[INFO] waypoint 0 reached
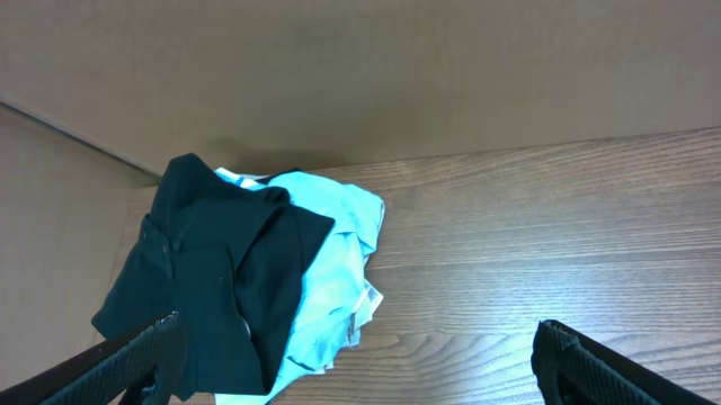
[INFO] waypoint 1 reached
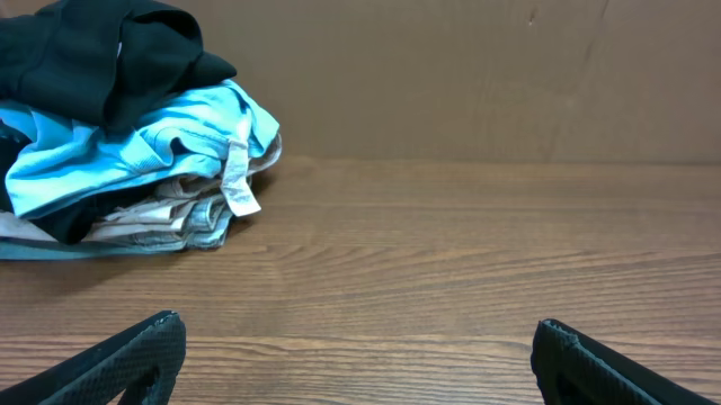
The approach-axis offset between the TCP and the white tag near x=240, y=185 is 27.6 cm.
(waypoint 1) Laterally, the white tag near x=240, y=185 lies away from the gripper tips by 12.5 cm to the left.
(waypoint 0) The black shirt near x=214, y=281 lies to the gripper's left.
